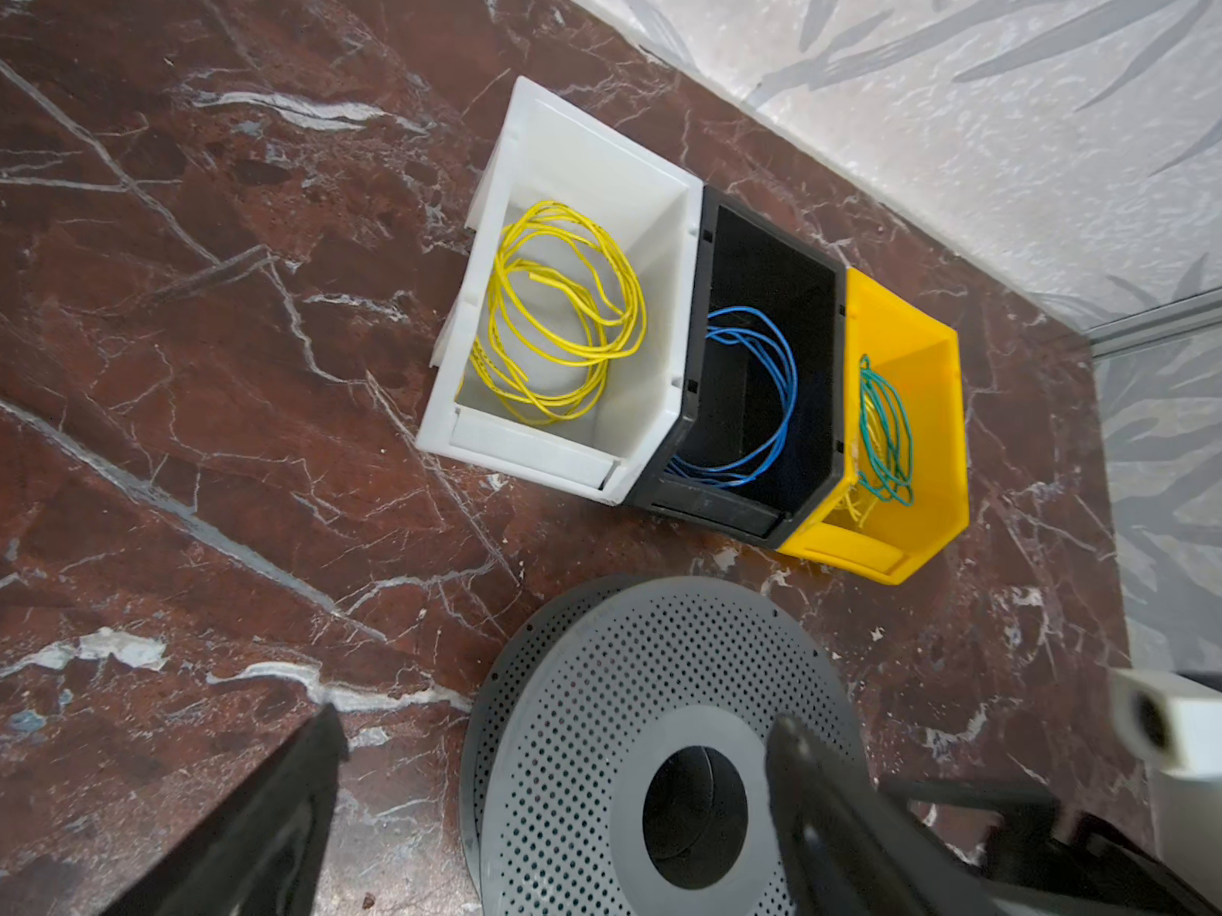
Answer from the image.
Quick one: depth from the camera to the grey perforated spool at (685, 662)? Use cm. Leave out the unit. 25.9
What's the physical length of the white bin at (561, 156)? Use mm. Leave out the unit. 185
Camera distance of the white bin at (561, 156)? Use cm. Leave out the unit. 29.5
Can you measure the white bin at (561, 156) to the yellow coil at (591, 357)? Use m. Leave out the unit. 0.110
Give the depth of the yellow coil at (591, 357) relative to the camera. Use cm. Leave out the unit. 28.5
